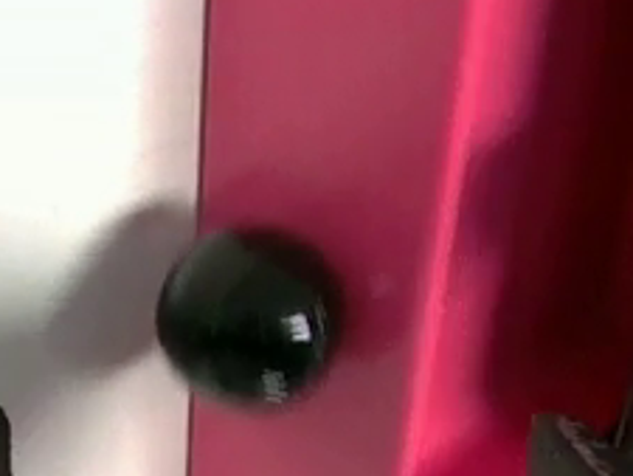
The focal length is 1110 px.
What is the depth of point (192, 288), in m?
0.170
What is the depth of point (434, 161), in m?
0.160
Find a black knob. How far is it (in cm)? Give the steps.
Position in the image: (251, 302)
Endpoints: (158, 318), (339, 318)
Size in the image = 339 - 158 = 181 px
Actual size ≈ 2.8 cm
Depth = focal length · actual size / size in the image = 1110 · 2.8 / 181 = 17.2 cm
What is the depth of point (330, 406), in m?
0.190
